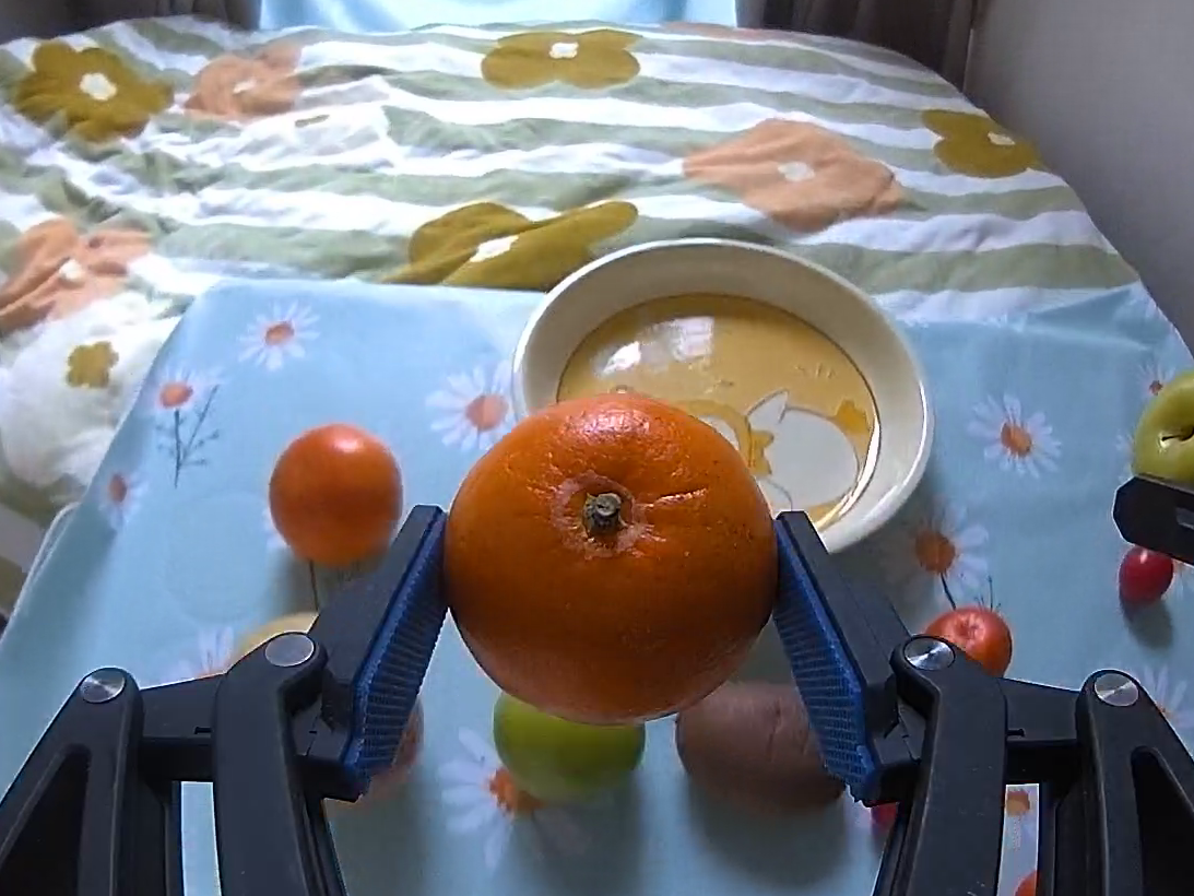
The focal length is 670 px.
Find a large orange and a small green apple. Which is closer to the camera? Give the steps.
Large orange: at (613, 537), depth ≈ 9.3 cm
Small green apple: at (558, 758), depth ≈ 18.2 cm
Depths: 9.3 < 18.2
Closer: large orange
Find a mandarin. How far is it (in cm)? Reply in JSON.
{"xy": [333, 482], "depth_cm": 24.7}
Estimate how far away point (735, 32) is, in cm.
116.0
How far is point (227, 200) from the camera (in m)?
0.81
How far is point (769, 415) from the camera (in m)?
0.33
